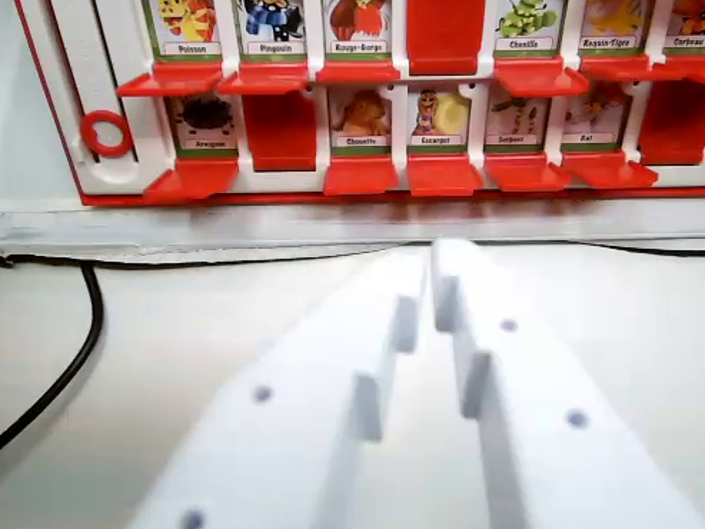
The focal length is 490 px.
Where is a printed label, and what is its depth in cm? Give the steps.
Position in the image: (180, 17)
Edges: (146, 23), (215, 13)
Size in the image = sqrt((215 - 146)^2 + (23 - 13)^2) = 70 px
Physical size: about 2.6 cm
Depth = focal length * physical size / size in the image = 490 * 2.6 / 70 = 18.2 cm
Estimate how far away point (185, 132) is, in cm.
20.4
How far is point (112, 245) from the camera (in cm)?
21.6
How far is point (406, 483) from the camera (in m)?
0.20
